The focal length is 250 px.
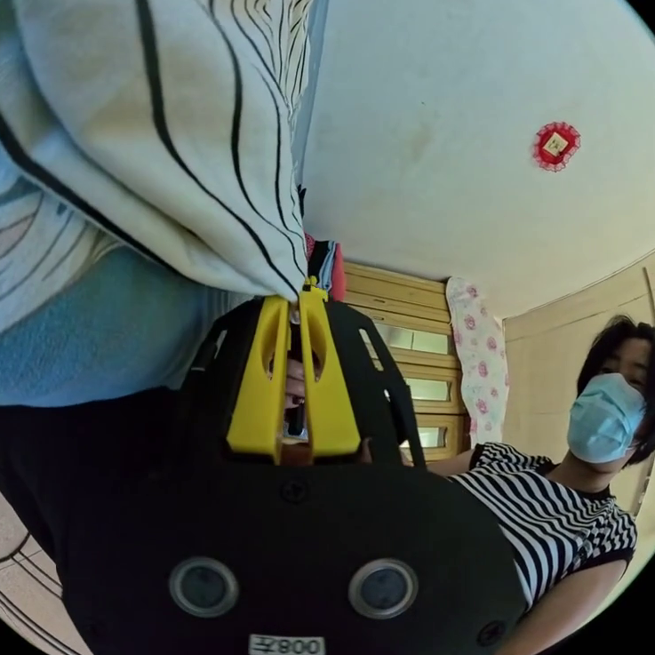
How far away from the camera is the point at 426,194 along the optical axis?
1.230 m

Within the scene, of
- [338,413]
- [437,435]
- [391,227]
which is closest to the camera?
[338,413]

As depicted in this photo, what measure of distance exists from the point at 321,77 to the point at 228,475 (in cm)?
113.2

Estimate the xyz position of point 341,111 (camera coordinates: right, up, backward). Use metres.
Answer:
(0.092, 0.889, -0.794)

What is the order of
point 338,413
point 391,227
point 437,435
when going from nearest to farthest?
point 338,413, point 391,227, point 437,435

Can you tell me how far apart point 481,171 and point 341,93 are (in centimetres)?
79.7

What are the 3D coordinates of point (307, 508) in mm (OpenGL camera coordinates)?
(-3, -40, -47)

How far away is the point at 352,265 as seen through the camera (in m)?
2.048

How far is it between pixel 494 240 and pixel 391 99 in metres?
1.247

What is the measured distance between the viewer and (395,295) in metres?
2.046

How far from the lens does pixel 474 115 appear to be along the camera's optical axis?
70.2 cm

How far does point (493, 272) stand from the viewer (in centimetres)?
191.8

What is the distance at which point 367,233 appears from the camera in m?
1.673

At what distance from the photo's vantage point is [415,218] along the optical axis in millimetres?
1444

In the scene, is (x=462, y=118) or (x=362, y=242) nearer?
(x=462, y=118)

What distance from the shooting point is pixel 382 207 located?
139.6 centimetres

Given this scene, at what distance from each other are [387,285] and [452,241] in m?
0.649

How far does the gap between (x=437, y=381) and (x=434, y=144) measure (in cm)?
174.9

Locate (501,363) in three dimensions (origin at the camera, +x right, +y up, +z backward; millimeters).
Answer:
(1709, -388, -2130)

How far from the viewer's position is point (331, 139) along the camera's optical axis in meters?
0.948

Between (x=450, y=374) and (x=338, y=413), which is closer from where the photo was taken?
(x=338, y=413)

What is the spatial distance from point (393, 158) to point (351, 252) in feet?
3.163

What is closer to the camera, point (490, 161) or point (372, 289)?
point (490, 161)
